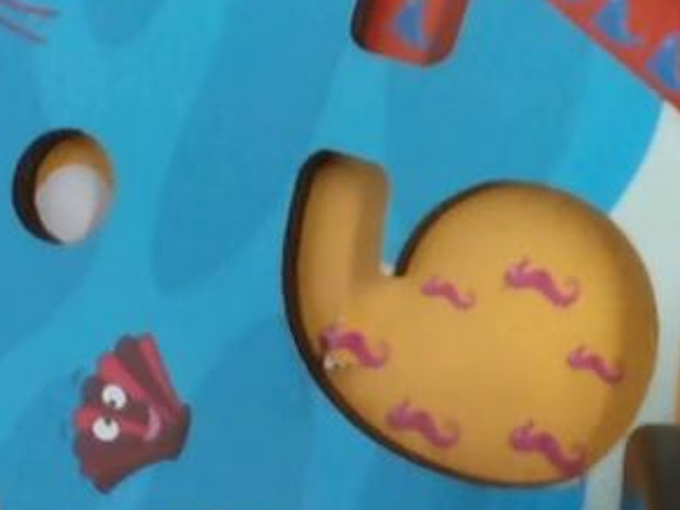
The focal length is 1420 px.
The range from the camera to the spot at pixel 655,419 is 13.3cm.
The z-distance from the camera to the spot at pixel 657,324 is 13.2cm.
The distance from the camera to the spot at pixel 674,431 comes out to 11.2cm.
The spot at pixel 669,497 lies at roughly 9.8cm from the camera.
